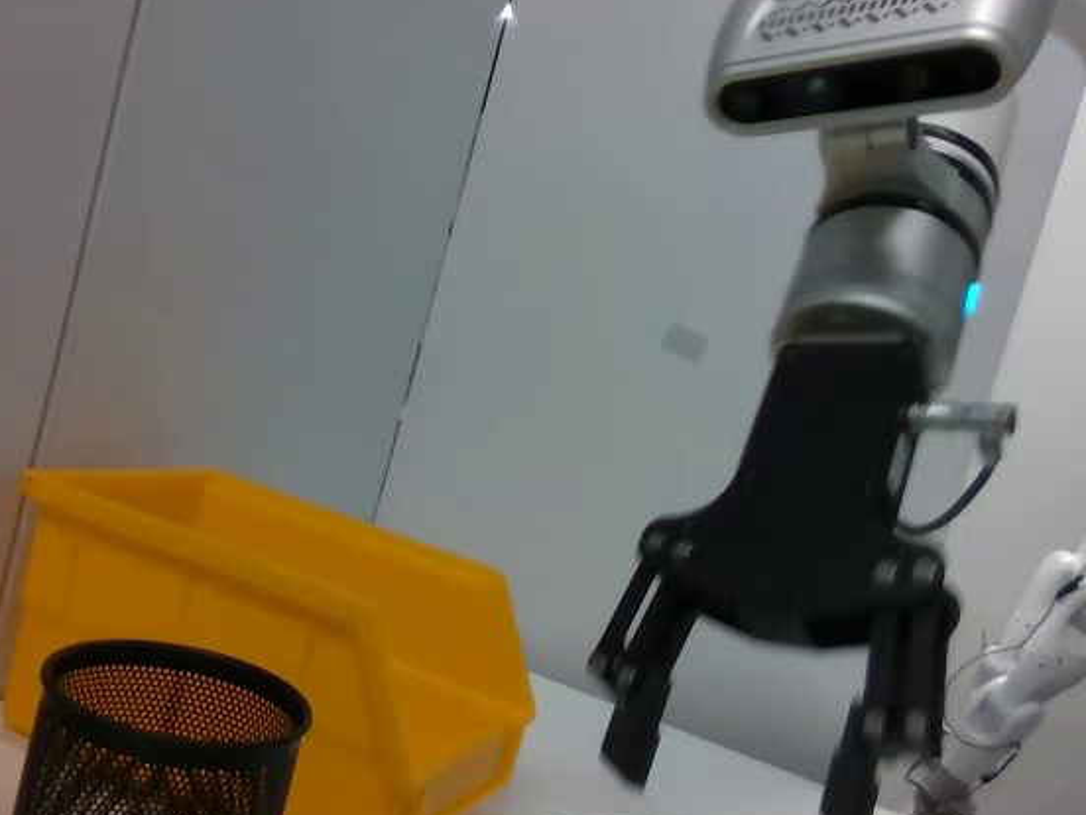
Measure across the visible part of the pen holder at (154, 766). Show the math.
Real size ≈ 7.4 cm
Edges: (27, 762), (281, 814)
Apparent size = √((281 − 27)² + (814 − 762)²) = 259 px
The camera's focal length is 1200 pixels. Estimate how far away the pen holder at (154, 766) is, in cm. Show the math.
Distance from the camera = focal length × real size ÷ apparent size = 1200 × 7.4 ÷ 259 = 34.3 cm
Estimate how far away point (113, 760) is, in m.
0.329
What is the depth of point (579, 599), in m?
0.890
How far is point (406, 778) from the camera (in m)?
0.459
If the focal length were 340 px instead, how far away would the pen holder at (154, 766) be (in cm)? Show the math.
Distance from the camera = focal length × real size ÷ apparent size = 340 × 7.4 ÷ 259 = 9.7 cm
